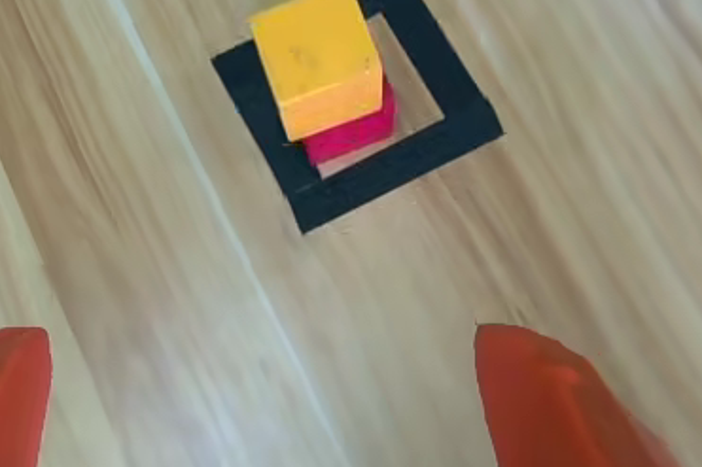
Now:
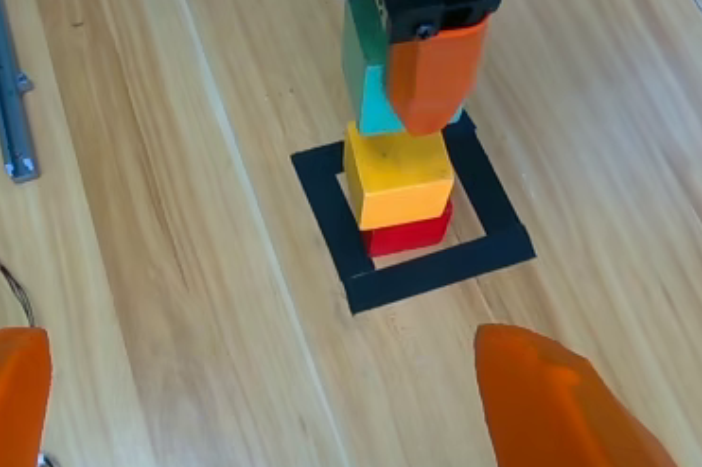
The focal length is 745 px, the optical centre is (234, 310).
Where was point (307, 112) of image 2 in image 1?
[224, 5]
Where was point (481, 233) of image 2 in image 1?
[438, 116]
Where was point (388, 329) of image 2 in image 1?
[344, 244]
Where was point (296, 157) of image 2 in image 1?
[217, 61]
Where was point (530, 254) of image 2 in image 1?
[497, 131]
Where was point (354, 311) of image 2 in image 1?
[304, 229]
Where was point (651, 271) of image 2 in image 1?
[641, 129]
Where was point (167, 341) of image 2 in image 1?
[105, 295]
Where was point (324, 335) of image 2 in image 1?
[274, 262]
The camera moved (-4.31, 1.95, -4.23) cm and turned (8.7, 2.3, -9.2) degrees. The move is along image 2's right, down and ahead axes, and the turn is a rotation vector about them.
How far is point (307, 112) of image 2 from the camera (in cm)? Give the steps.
In image 1: (224, 5)
Lens distortion: small
Corrected for the turn = (224, 5) rotated by (-8.7, -2.3, 9.2) degrees = (233, 130)
Disparity in x = 233 − 307 = -74 px
Pixels from centre = 233 − 234 = -1 px
Depth = (focal length × move right − pixels from centre × move ahead) / disparity = (745 × (-4.31) − (-1) × (-4.23)) / (-74) = (-3210.95 − 4.23) / (-74) = -3215.18 / (-74) = 43.4 cm
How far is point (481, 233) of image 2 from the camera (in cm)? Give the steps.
In image 1: (438, 116)
Lens distortion: small
Corrected for the turn = (438, 116) rotated by (-8.7, -2.3, 9.2) degrees = (420, 265)
Disparity in x = 420 − 481 = -61 px
Pixels from centre = 420 − 234 = 186 px
Depth = (focal length × move right − pixels from centre × move ahead) / disparity = (745 × (-4.31) − 186 × (-4.23)) / (-61) = (-3210.95 − (-786.78)) / (-61) = -2424.17 / (-61) = 39.7 cm
